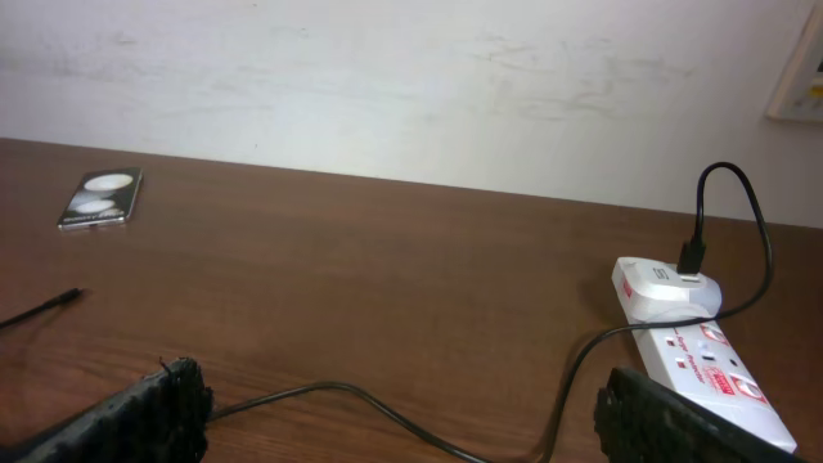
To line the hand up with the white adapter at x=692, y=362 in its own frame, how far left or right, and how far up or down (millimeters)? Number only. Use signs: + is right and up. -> [205, -140]
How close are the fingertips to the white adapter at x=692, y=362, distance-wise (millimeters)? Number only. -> 297
